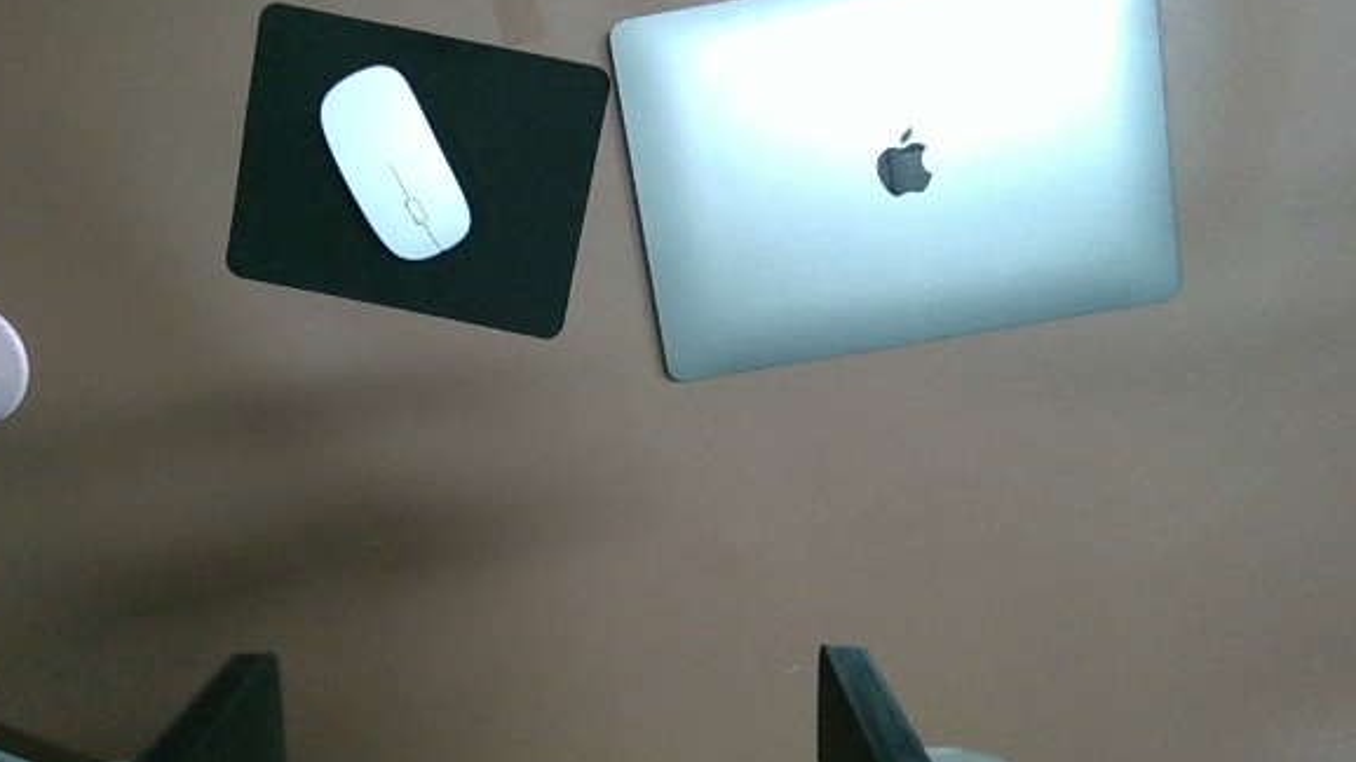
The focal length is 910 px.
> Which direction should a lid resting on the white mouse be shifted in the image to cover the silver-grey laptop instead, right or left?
right
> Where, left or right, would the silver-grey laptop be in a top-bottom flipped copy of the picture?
right
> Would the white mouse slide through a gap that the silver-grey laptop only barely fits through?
yes
